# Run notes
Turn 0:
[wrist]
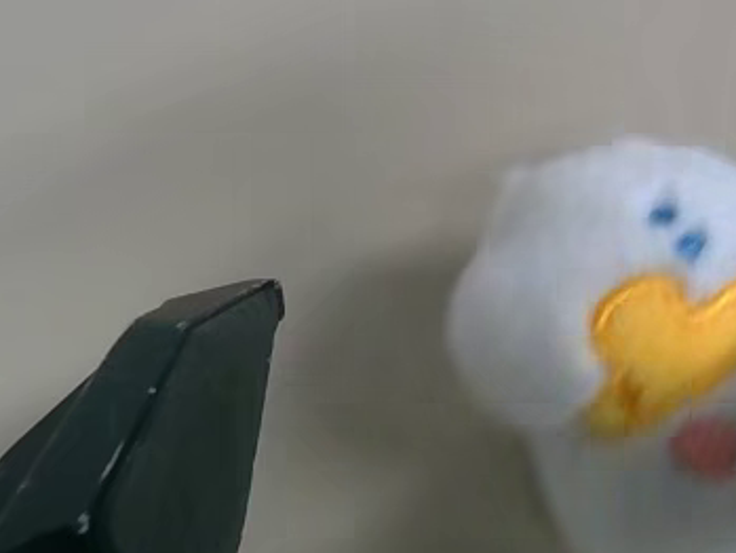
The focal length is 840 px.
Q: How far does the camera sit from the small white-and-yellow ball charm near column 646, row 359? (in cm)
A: The depth of the small white-and-yellow ball charm near column 646, row 359 is 11 cm.
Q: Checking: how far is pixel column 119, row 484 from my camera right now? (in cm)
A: In camera coordinates, pixel column 119, row 484 has a depth of 7 cm.
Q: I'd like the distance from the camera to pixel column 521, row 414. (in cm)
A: In camera coordinates, pixel column 521, row 414 has a depth of 12 cm.
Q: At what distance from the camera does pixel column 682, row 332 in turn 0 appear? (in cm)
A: From the lens, pixel column 682, row 332 in turn 0 is about 11 cm away.
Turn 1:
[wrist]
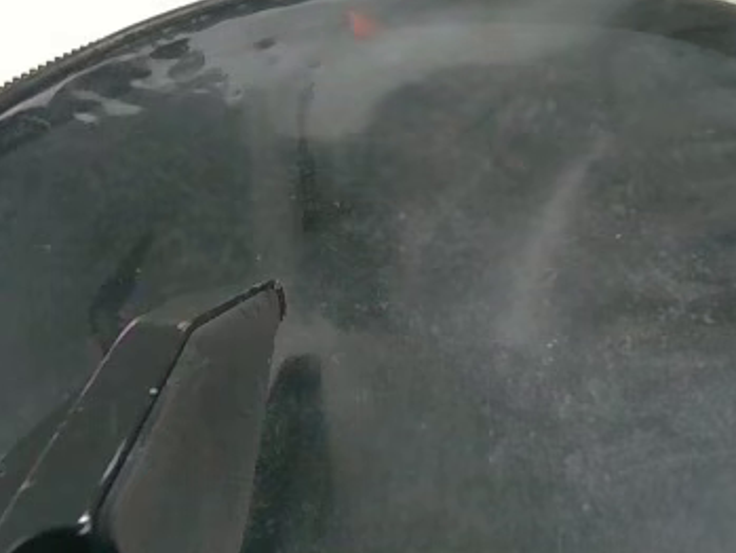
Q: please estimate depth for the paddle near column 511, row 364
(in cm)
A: Along the camera's viewing axis, the paddle near column 511, row 364 is 11 cm out.
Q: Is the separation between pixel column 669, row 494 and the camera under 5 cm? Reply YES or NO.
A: NO
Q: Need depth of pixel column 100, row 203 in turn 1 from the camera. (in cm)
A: Pixel column 100, row 203 in turn 1 sits 13 cm from the camera.
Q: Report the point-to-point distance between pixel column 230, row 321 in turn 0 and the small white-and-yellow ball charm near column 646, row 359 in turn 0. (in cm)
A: The distance of pixel column 230, row 321 in turn 0 from the small white-and-yellow ball charm near column 646, row 359 in turn 0 is about 6 cm.
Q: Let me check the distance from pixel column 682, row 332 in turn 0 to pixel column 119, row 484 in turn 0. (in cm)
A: As the crow flies, pixel column 682, row 332 in turn 0 to pixel column 119, row 484 in turn 0 is 7 cm.
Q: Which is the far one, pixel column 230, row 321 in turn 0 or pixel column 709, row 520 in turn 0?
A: Given pixel column 230, row 321 in turn 0 and pixel column 709, row 520 in turn 0, the farther one from the lens is pixel column 709, row 520 in turn 0.
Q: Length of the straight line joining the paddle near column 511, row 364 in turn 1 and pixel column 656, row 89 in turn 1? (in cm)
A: distance from the paddle near column 511, row 364 in turn 1 to pixel column 656, row 89 in turn 1 is roughly 5 cm
